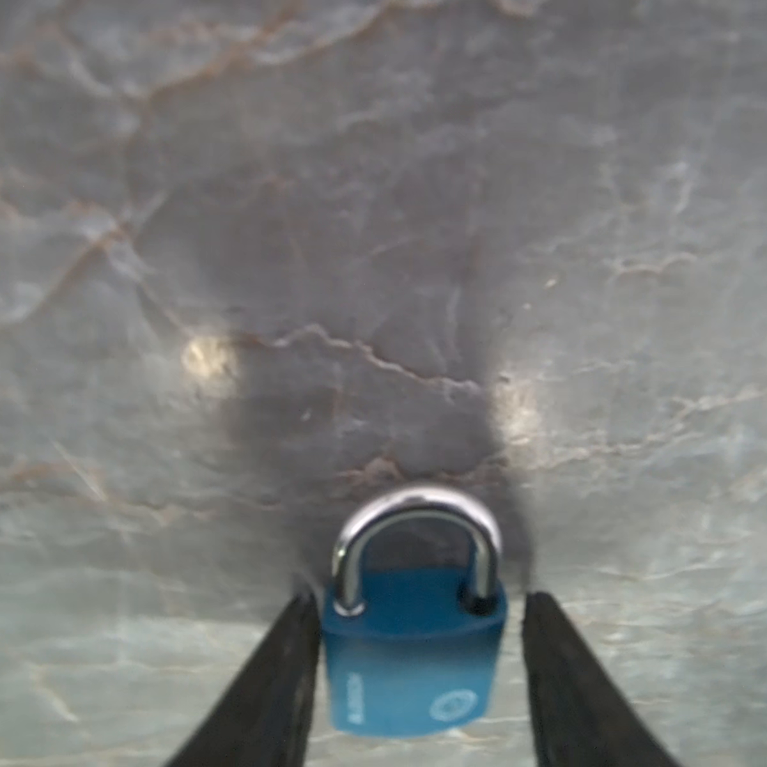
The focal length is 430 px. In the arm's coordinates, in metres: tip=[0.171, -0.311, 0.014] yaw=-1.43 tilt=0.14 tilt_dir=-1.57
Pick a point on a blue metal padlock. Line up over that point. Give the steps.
Blue metal padlock: pixel (410, 624)
Spot straight below the gripper: (408, 627)
Offset right in the image ≈ 0.000 m
Offset up in the image ≈ 0.007 m
Image right, in the arm's axes = (cos(yaw), sin(yaw)) = (cos(-1.43), sin(-1.43)) = (0.140, -0.990)
Image up, in the arm's axes = (-sin(yaw), cos(yaw)) = (0.990, 0.140)
Move = offset right · image right + offset up · image up = 0.000 · (0.140, -0.990) + 0.007 · (0.990, 0.140) = (0.007, 0.001) m
Goal = tip + move = (0.171, -0.311) + (0.007, 0.001) = (0.178, -0.310) m
Length of the move = √(0.007² + 0.001²) = 0.007 m
Lined up before moving (within 0.02 m)? 0.007 < 0.02, so yes
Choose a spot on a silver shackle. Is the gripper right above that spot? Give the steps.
Silver shackle: pixel (418, 502)
Spot straight below the gripper: (408, 627)
Offset right in the image ≈ 0.002 m
Offset up in the image ≈ 0.030 m
Image right, in the arm's axes = (cos(yaw), sin(yaw)) = (cos(-1.43), sin(-1.43)) = (0.140, -0.990)
Image up, in the arm's axes = (-sin(yaw), cos(yaw)) = (0.990, 0.140)
Move = offset right · image right + offset up · image up = 0.002 · (0.140, -0.990) + 0.030 · (0.990, 0.140) = (0.030, 0.002) m
Goal = tip + move = (0.171, -0.311) + (0.030, 0.002) = (0.201, -0.309) m
Length of the move = √(0.030² + 0.002²) = 0.030 m
Lined up (within 0.02 m)? 0.030 ≥ 0.02, so no
